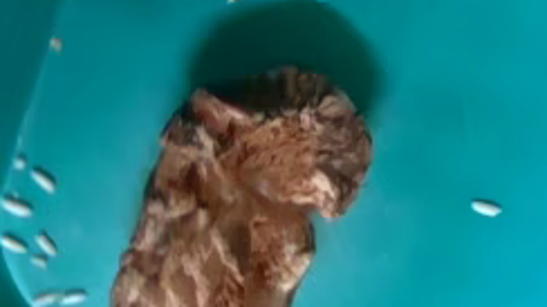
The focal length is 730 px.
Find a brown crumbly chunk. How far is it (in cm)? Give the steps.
Position in the image: (263, 162)
Edge pixels: (146, 192), (307, 265)
Span in the image = √((307 − 146)² + (265 − 192)²) = 177 px
Actual span ≈ 3.3 cm
Distance = focal length × actual span / span in the image = 730 × 3.3 / 177 = 13.6 cm
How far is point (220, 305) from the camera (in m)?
0.136
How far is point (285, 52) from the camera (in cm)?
13.9
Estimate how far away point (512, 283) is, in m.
0.160
